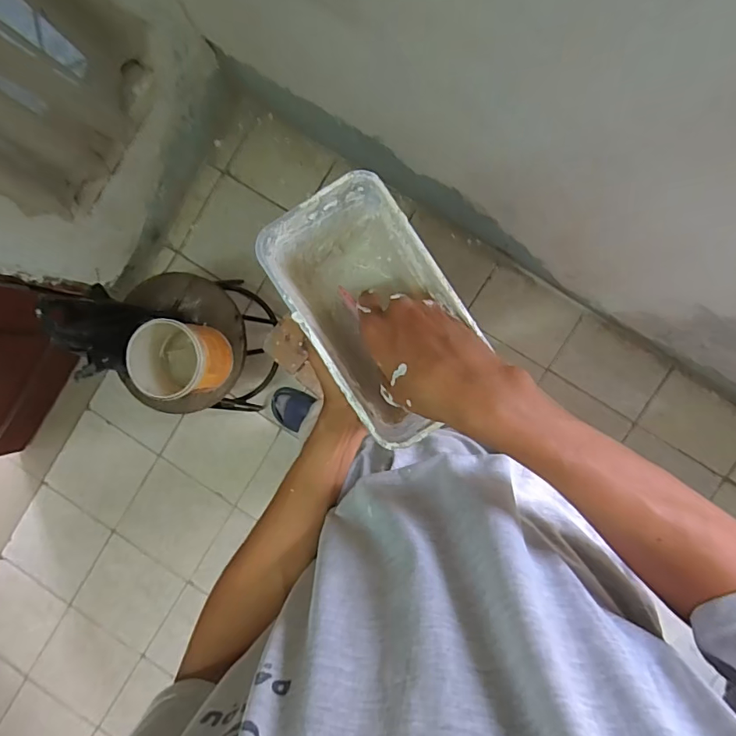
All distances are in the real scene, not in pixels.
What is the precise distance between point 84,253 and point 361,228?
47.29 inches

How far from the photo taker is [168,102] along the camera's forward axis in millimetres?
1337

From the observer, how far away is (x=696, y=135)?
650 millimetres

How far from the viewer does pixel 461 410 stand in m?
0.304

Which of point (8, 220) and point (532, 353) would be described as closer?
point (8, 220)

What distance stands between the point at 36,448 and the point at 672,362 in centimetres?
205.8

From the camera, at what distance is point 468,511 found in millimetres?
347

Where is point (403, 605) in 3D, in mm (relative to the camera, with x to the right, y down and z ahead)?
(21, 138, 277)

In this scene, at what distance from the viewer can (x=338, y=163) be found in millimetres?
1548

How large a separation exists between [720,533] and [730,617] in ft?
0.150

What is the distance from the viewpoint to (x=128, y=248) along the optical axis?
1.500 meters

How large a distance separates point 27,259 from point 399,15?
3.435 ft

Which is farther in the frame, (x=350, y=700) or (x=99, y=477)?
(x=99, y=477)

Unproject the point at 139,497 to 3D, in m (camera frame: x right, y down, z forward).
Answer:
(-0.764, 0.432, 1.600)

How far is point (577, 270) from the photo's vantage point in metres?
1.254

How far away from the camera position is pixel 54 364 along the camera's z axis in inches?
59.70

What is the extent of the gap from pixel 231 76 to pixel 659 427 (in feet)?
5.468

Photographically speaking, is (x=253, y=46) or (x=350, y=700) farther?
(x=253, y=46)

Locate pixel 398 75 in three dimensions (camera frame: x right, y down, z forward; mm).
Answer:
(56, -549, 896)

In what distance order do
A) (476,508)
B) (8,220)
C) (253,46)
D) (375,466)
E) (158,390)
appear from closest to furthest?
(476,508), (375,466), (158,390), (8,220), (253,46)

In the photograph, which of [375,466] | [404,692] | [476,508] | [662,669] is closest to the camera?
[404,692]

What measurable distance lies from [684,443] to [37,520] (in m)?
2.092

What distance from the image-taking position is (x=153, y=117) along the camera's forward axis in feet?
4.329
